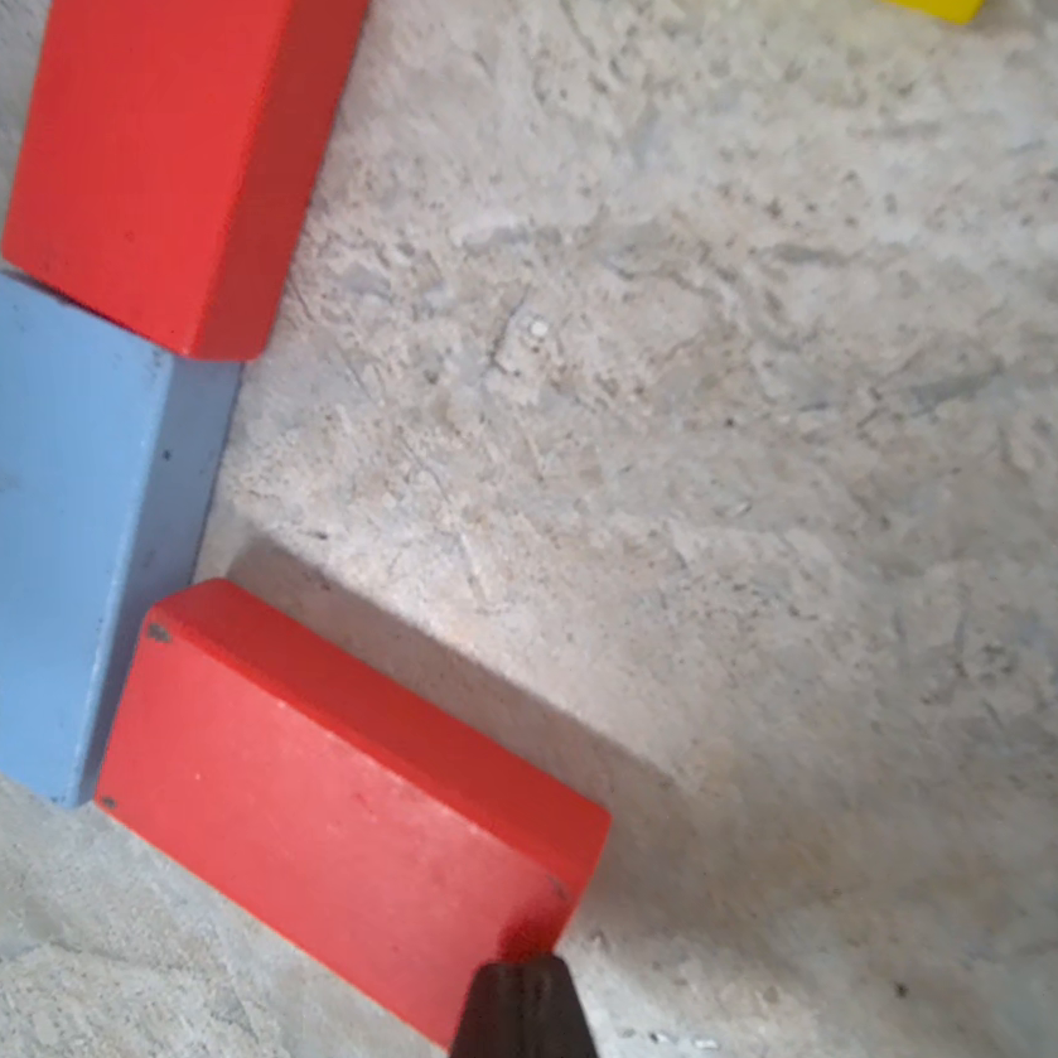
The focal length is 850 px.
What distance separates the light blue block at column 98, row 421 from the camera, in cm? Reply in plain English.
Along the camera's viewing axis, the light blue block at column 98, row 421 is 10.2 centimetres out.
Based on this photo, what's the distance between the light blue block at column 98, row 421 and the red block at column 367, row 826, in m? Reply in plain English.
The real-world distance between the light blue block at column 98, row 421 and the red block at column 367, row 826 is approximately 0.055 metres.
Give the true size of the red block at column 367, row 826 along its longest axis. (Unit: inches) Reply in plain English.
Measured along its longest side, the red block at column 367, row 826 is about 2.3 inches.
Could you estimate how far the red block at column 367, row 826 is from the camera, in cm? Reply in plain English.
The distance between the lens and the red block at column 367, row 826 is 9.7 centimetres.
